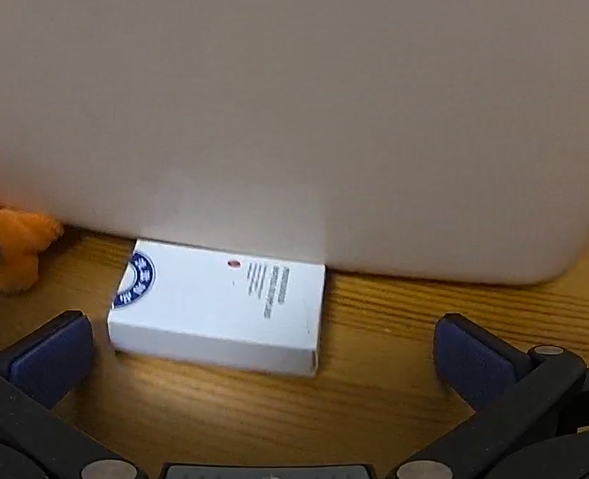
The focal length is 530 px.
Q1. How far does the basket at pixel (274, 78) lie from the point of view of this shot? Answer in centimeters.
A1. Approximately 10.5 centimeters.

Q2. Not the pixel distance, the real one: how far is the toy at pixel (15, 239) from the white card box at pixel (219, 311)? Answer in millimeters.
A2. Looks like 70 millimeters.

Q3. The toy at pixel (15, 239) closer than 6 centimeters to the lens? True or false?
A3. False.

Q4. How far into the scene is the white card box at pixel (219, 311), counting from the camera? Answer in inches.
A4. Somewhere near 5.6 inches.

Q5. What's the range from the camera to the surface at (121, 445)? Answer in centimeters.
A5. Roughly 13.1 centimeters from the viewpoint.

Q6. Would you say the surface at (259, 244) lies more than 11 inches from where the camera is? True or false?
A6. False.

